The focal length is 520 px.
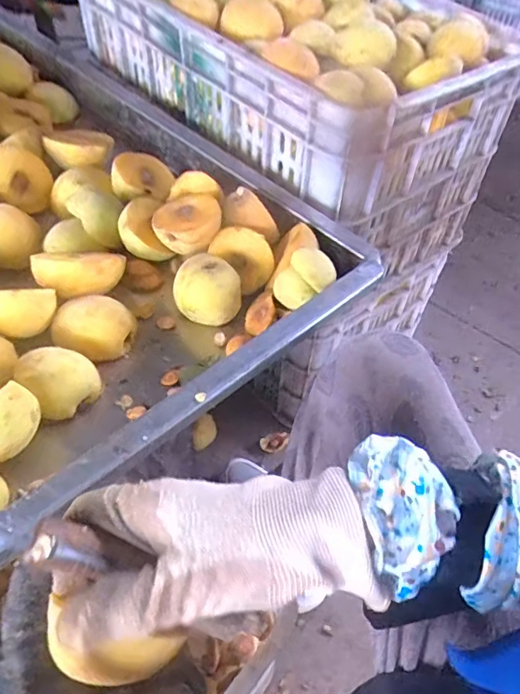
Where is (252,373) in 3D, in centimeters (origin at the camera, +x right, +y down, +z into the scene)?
(-0.5, 2.1, 40.7)

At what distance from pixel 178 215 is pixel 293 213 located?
0.115 m

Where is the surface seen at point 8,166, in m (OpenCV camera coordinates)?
(-0.254, -0.181, 0.579)

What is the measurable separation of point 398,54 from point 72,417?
1.610 ft

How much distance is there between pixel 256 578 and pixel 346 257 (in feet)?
1.211

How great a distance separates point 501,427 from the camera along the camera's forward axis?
3.122ft

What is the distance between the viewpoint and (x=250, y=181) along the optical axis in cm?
57.5

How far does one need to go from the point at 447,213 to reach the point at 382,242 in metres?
0.140

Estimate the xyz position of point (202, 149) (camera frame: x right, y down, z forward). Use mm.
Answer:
(-61, -216, 614)

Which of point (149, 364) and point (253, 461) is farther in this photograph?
point (253, 461)

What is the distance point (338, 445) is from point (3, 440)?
24.6cm

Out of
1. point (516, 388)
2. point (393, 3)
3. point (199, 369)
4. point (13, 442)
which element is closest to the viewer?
point (13, 442)

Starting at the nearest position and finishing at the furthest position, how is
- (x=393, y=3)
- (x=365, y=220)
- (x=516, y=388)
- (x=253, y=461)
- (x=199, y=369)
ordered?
(x=199, y=369) → (x=365, y=220) → (x=393, y=3) → (x=253, y=461) → (x=516, y=388)

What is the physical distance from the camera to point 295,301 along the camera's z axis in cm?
49.0

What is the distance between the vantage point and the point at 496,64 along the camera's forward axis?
58.0 cm

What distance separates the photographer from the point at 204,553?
0.721 ft

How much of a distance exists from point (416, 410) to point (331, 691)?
0.477 m

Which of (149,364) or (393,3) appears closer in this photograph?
(149,364)

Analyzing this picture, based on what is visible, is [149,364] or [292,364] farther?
[292,364]

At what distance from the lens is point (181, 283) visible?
492mm

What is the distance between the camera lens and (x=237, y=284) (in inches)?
19.18

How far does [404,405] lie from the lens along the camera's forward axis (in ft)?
1.224

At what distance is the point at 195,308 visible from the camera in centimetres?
49.2
